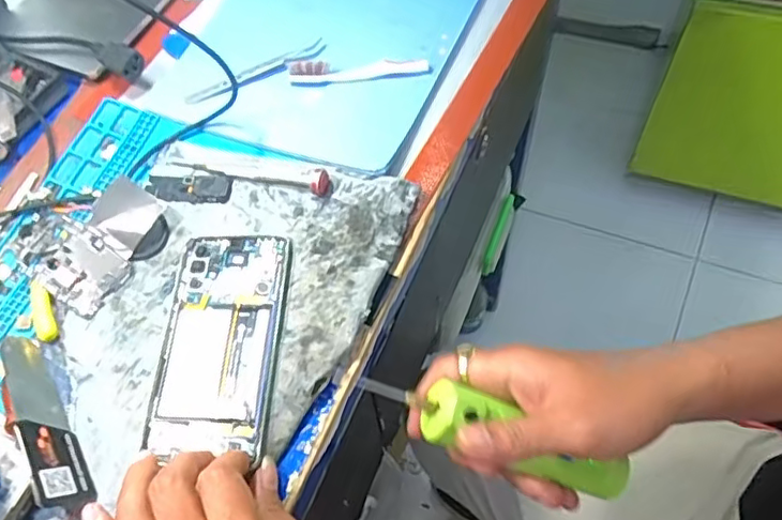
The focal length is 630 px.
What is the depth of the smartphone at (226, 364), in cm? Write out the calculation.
Opposite edges: (235, 236), (203, 451)
True span across the view ≈ 13.7 cm
Apparent span = √((235 − 203)² + (451 − 236)²) = 217 px
Distance = focal length × true span / apparent span = 630 × 13.7 / 217 = 39.8 cm
